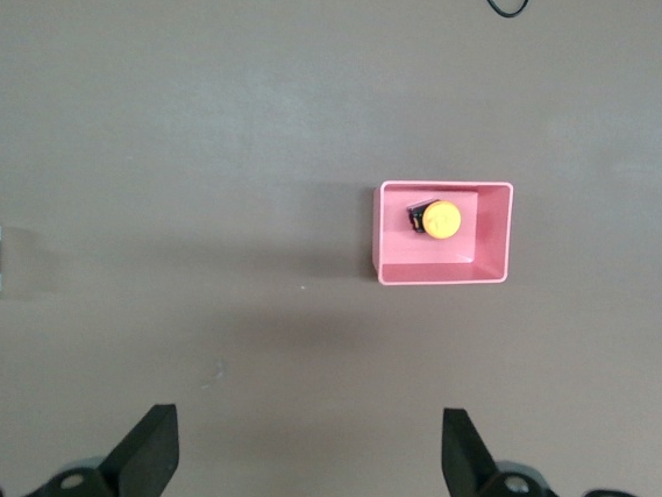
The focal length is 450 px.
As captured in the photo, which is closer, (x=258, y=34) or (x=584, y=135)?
(x=258, y=34)

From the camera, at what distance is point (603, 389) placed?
608mm

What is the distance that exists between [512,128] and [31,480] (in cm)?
71.3

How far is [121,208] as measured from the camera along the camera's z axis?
0.50 m

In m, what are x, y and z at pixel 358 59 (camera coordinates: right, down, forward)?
(0.032, -0.211, 0.505)

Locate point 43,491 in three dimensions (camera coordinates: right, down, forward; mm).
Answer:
(-66, 56, 103)

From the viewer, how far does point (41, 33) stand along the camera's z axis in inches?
18.36

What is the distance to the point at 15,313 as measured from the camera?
0.51 meters

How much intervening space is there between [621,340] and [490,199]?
294 mm

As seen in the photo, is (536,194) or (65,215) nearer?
(65,215)

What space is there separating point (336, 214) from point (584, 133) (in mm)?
325

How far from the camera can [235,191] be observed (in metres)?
0.51

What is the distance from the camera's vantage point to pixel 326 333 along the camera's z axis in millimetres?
551

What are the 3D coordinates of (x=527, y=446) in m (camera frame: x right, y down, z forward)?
(0.273, 0.275, 0.608)

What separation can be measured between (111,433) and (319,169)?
0.40 m

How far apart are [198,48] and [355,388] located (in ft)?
1.42

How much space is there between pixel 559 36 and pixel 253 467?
64.6cm

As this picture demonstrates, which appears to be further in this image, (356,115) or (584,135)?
(584,135)

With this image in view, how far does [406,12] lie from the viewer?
0.50 metres

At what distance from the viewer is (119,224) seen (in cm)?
50.3

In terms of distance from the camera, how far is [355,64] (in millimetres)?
505
